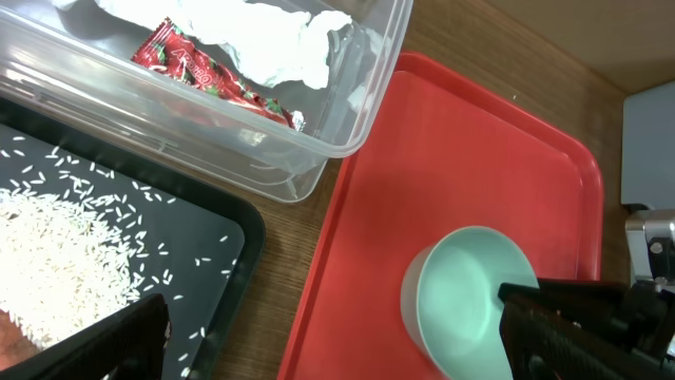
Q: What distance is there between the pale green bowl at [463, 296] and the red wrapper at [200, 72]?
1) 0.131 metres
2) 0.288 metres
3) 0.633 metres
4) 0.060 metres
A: 2)
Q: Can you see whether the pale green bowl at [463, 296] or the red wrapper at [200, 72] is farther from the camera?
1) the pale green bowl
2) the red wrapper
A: 1)
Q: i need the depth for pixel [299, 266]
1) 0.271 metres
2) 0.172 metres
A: 1)
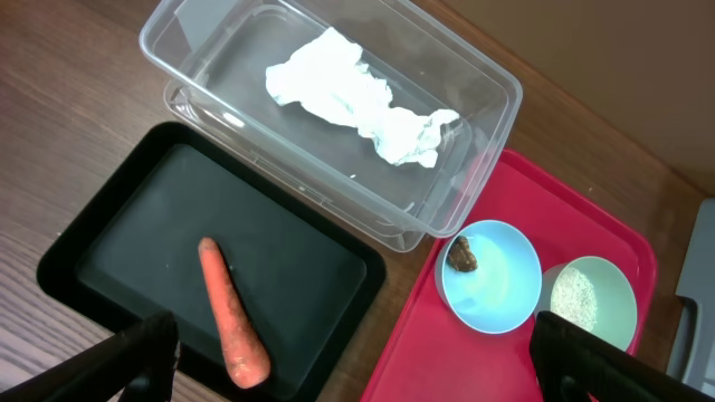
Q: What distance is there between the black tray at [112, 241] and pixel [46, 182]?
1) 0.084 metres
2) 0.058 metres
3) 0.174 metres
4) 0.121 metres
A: 1)
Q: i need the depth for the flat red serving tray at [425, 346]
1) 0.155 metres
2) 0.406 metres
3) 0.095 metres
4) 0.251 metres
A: 2)
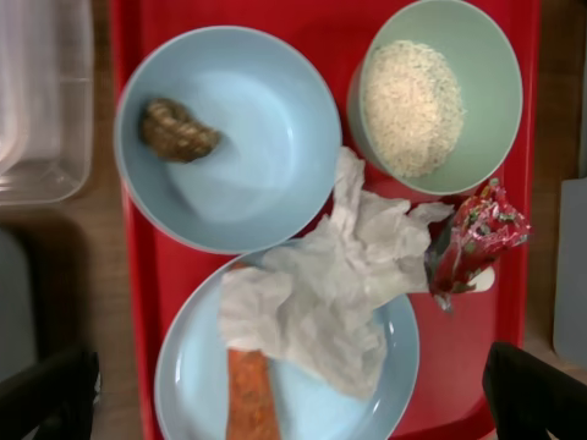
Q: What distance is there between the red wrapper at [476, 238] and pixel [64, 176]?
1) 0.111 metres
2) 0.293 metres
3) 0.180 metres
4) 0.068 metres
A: 2)
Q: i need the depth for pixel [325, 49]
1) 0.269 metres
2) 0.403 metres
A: 1)
